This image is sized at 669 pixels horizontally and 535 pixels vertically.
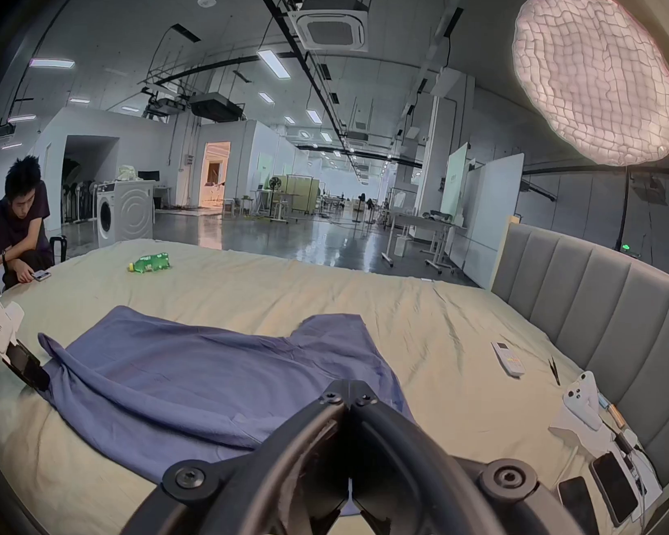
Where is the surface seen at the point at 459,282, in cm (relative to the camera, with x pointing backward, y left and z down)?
(-279.8, -166.3, 18.8)

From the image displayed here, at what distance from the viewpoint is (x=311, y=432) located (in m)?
0.065

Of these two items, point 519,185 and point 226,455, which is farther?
point 519,185

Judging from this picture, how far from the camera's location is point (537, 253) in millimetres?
640

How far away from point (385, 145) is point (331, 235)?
14.783 ft

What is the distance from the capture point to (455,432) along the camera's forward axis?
0.252 meters

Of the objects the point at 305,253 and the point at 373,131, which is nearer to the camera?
the point at 305,253

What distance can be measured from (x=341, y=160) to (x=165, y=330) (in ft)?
24.413

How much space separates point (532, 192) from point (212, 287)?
957.0 cm

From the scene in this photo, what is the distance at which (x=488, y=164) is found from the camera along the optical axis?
106.57 inches

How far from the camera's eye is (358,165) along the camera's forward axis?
6872 millimetres

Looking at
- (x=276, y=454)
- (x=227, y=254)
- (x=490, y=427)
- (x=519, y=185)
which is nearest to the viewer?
(x=276, y=454)

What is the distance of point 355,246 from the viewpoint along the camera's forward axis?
4041 mm

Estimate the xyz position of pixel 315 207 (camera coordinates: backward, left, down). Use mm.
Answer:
(-6856, 595, -1805)

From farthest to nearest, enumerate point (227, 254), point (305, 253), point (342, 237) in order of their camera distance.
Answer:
point (342, 237), point (305, 253), point (227, 254)

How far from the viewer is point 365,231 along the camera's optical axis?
5799 mm

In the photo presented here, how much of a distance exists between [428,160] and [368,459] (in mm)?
6300

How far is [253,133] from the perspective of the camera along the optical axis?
600.8cm

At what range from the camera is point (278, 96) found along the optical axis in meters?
6.022

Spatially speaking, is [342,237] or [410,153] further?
[410,153]

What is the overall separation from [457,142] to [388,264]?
14.141 ft

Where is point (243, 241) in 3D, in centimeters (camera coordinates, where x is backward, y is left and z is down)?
(-343.5, 141.2, -41.3)

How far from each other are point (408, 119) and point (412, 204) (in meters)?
2.801
